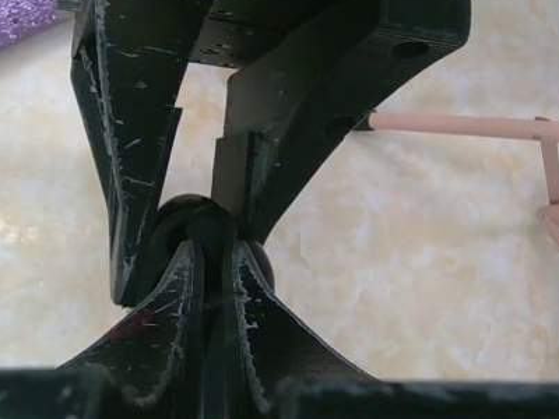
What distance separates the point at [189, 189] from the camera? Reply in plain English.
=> Maybe 0.465 m.
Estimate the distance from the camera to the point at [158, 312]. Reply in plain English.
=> Maybe 0.098 m.
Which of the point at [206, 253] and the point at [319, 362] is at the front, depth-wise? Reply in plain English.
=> The closer one is the point at [319, 362].
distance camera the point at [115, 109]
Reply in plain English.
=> That's 0.133 m.
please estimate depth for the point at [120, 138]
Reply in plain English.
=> I'd say 0.140 m.
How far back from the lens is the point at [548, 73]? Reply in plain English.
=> About 0.568 m from the camera.
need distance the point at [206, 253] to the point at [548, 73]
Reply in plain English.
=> Around 0.507 m.
